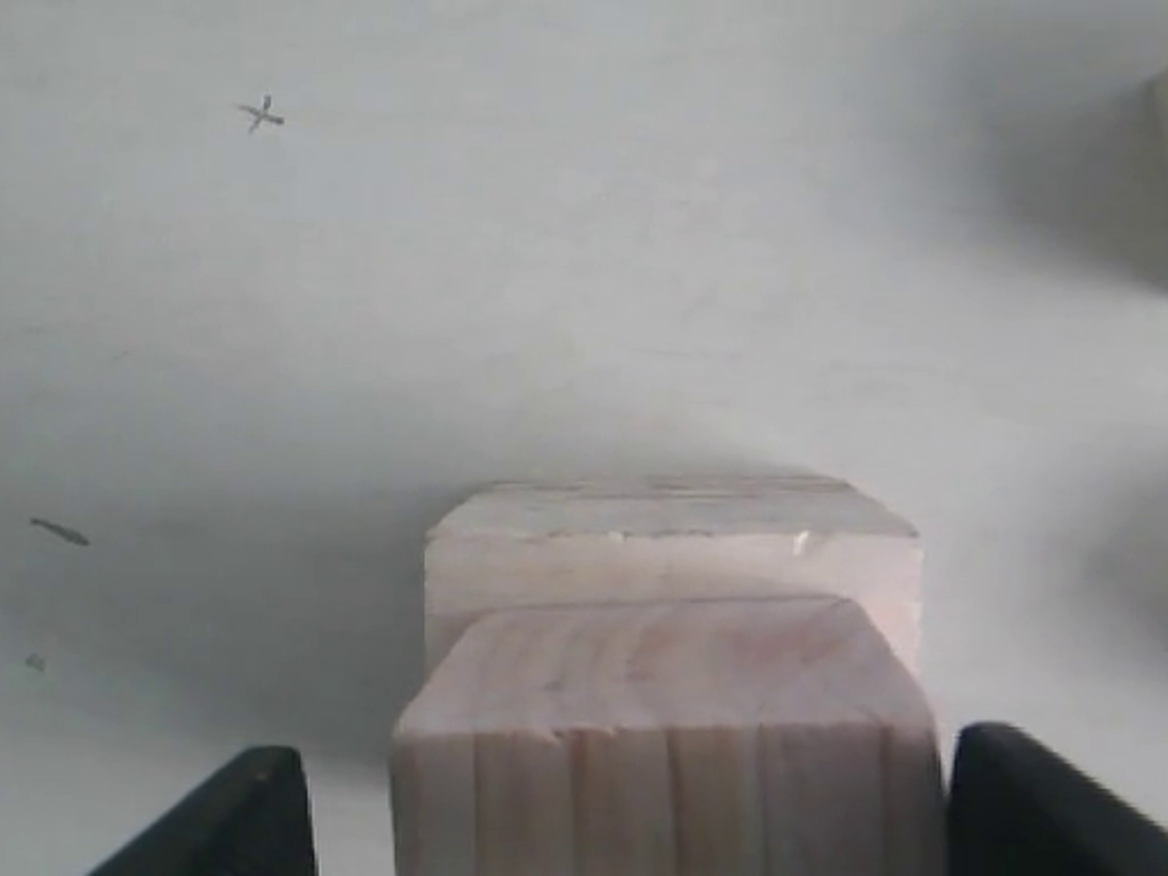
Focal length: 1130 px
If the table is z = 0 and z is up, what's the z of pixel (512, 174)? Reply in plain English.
Its height is 0.0 cm.
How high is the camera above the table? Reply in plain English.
It's 25.4 cm up.
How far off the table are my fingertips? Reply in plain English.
The drop is 13.9 cm.
